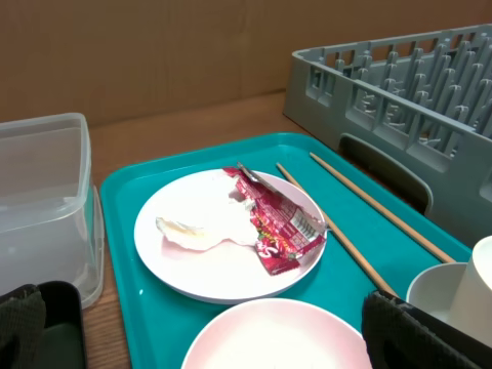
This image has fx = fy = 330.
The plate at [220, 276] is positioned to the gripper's right.
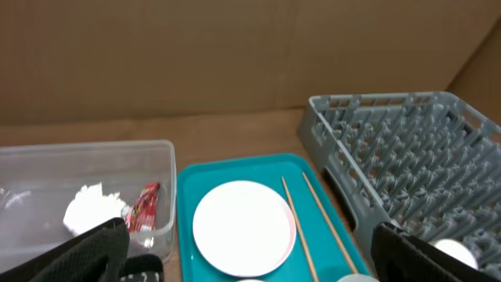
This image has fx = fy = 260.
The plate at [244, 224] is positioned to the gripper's left.
